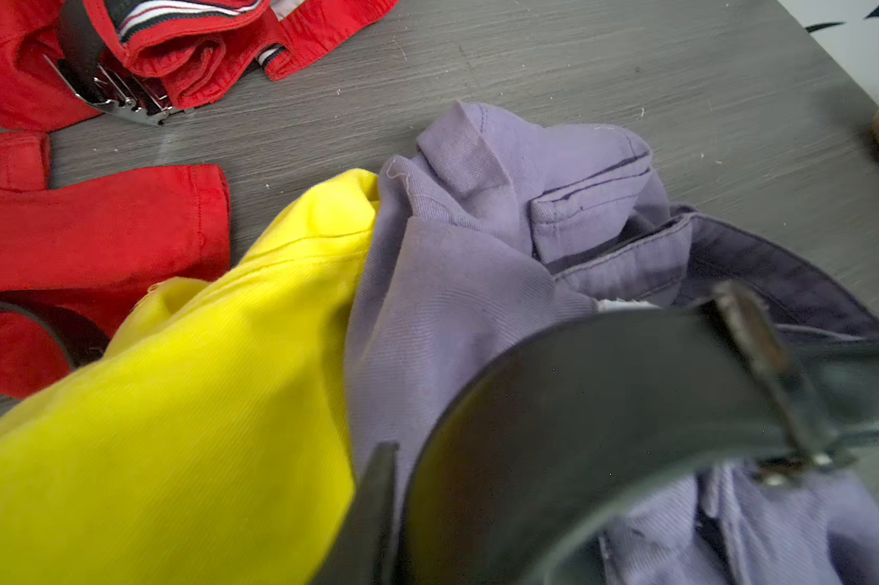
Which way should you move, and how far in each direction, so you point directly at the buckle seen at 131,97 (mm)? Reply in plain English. Shift 203 mm to the left and 73 mm up.
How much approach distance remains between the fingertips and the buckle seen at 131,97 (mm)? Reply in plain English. 215 mm in the pointing direction.
